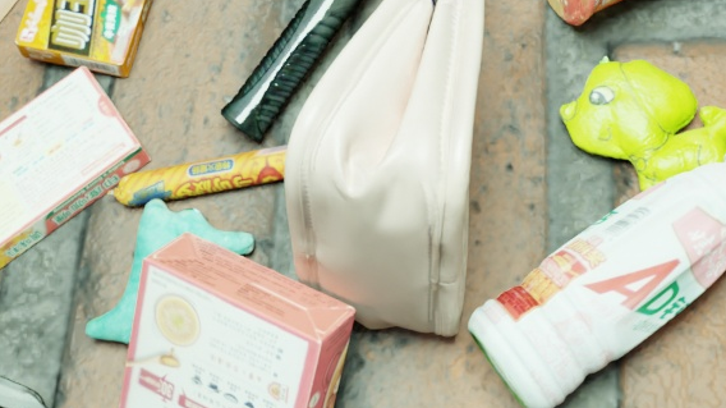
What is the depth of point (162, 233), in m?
0.700
